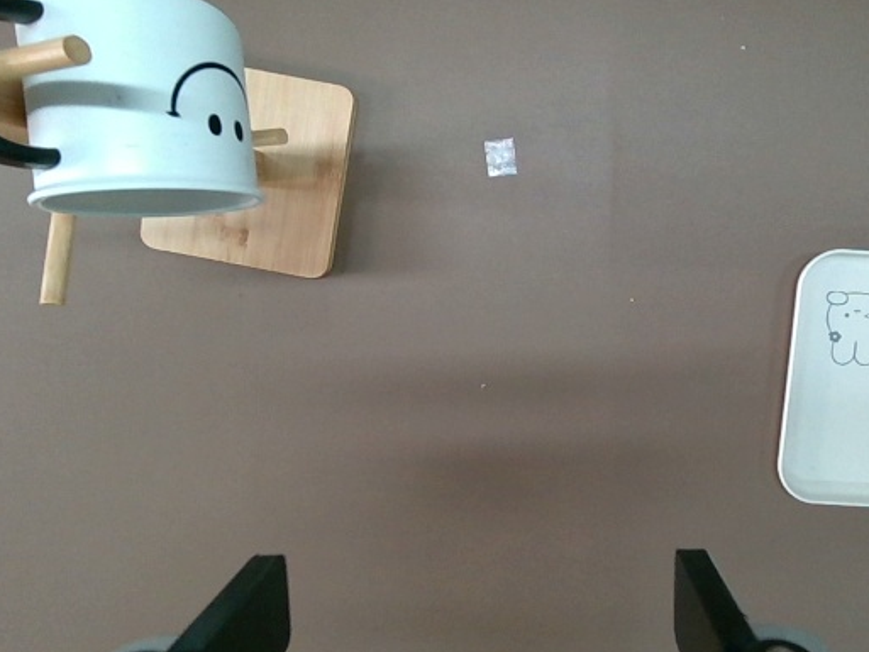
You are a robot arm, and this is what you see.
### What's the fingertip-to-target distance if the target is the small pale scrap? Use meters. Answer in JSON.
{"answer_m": 0.436}

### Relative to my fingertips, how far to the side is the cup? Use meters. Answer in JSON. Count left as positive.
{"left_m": 0.149}

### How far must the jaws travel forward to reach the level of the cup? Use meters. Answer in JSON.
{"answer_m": 0.115}

